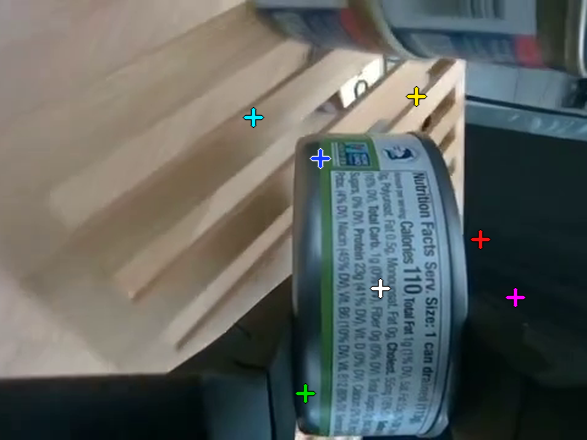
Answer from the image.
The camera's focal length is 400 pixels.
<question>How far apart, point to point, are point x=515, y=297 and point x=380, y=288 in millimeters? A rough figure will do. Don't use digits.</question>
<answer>one thousand three hundred twenty millimetres</answer>
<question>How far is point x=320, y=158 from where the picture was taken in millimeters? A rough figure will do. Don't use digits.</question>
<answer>eighty-six millimetres</answer>
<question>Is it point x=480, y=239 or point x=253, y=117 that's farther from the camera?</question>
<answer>point x=480, y=239</answer>
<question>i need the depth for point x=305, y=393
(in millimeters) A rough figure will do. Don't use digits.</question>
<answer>seventy-six millimetres</answer>
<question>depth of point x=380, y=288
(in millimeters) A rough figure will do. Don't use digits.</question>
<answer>seventy-four millimetres</answer>
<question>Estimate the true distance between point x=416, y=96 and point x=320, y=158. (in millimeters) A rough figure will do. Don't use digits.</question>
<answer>one hundred sixty-two millimetres</answer>
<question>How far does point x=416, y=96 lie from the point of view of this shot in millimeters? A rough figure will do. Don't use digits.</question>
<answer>two hundred twenty-three millimetres</answer>
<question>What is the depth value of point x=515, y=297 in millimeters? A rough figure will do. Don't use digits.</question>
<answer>one thousand one hundred eighty millimetres</answer>
